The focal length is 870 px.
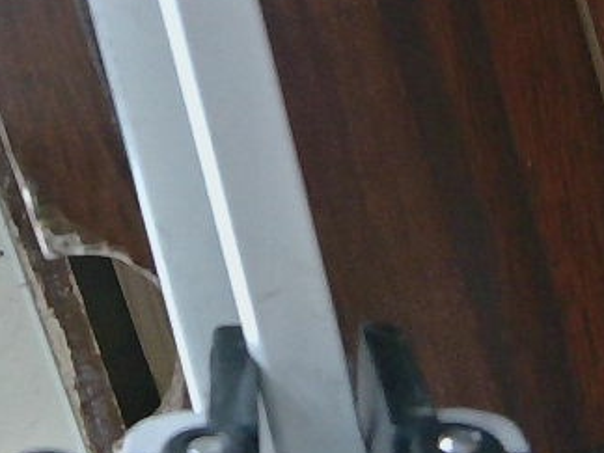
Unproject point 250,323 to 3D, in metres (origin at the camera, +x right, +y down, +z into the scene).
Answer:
(-0.008, 0.015, 0.140)

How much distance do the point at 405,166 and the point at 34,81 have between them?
0.372 ft

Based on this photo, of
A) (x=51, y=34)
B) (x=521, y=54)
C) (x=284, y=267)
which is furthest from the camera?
(x=521, y=54)

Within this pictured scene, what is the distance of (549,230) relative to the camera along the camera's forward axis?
287mm

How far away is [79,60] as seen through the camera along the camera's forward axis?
236mm

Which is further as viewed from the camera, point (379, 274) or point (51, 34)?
point (379, 274)

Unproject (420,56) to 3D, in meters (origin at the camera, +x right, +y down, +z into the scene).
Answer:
(0.036, -0.052, 0.269)

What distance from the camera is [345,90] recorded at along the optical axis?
0.860ft

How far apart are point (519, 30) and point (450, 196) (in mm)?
58

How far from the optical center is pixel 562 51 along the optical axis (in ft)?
0.928

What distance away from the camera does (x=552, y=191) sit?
286 millimetres

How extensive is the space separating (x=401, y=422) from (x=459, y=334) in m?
0.162

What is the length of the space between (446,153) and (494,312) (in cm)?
5.3

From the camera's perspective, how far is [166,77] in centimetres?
15.8

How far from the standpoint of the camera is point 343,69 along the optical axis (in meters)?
0.261

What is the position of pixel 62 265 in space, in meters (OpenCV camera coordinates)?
(-0.066, 0.011, 0.240)

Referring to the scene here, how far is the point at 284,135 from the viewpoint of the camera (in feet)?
0.455

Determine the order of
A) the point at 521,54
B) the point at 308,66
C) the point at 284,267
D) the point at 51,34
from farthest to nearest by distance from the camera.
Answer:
the point at 521,54 → the point at 308,66 → the point at 51,34 → the point at 284,267

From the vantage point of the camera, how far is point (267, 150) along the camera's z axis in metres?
0.138

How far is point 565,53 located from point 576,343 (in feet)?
0.310

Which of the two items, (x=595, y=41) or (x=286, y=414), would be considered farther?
(x=595, y=41)

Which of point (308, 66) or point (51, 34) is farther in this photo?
point (308, 66)
